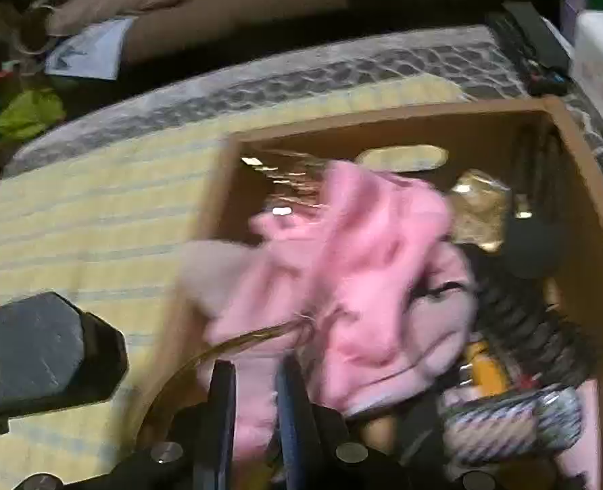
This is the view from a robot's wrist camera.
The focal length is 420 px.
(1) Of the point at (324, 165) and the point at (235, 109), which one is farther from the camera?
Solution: the point at (235, 109)
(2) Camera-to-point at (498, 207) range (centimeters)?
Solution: around 23.2 cm
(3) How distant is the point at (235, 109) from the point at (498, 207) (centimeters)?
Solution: around 35.0 cm
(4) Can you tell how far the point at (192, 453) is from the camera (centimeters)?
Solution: around 7.8 cm
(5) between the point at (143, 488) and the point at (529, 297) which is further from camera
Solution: the point at (529, 297)
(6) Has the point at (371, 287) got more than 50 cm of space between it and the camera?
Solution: no
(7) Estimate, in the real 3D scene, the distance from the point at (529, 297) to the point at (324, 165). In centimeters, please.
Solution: around 14.1 cm
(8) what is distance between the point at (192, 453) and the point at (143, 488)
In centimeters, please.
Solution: around 1.5 cm
